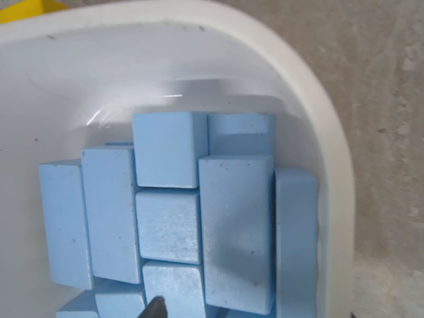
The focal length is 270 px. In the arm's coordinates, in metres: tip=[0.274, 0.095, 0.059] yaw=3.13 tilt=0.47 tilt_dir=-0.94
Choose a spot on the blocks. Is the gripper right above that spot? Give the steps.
Blocks: pixel (170, 199)
Going straight down, the gripper lands at: (255, 290)
Gap right in the image ≈ -0.036 m
Gap up in the image ≈ 0.031 m
Image right, in the arm's axes = (cos(yaw), sin(yaw)) = (cos(3.13), sin(3.13)) = (-1.000, 0.012)
Image up, in the arm's axes = (-sin(yaw), cos(yaw)) = (-0.012, -1.000)
Move = gap right × image right + gap up × image up = -0.036 × (-1.000, 0.012) + 0.031 × (-0.012, -1.000) = (0.036, -0.031) m
New position = tip + move = (0.274, 0.095) + (0.036, -0.031) = (0.310, 0.064) m
Distance to move = √(0.036² + (-0.031)²) = 0.048 m
Lined up (within 0.02 m)? 0.048 ≥ 0.02, so no
